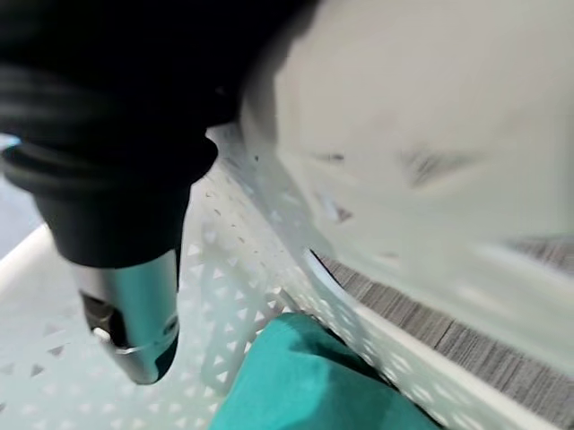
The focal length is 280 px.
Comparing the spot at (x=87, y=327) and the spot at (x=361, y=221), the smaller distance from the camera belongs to the spot at (x=361, y=221).
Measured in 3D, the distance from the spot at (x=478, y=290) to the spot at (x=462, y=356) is 5.3 cm.
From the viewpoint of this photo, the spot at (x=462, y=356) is 9.7 cm away.
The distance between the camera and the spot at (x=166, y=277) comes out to 7.9 cm.
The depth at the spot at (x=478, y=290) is 6.0 cm.
